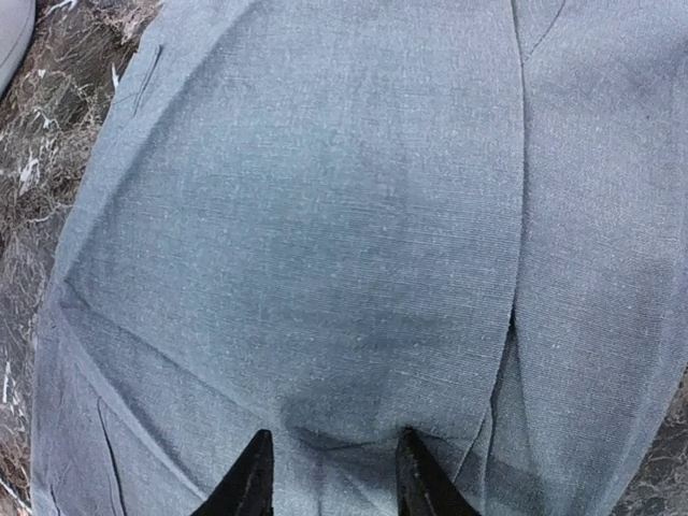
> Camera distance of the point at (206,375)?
11.3 centimeters
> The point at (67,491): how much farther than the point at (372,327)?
4.0 centimeters
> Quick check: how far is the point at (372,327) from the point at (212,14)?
14.6 centimeters
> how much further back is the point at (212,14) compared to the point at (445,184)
3.8 centimeters
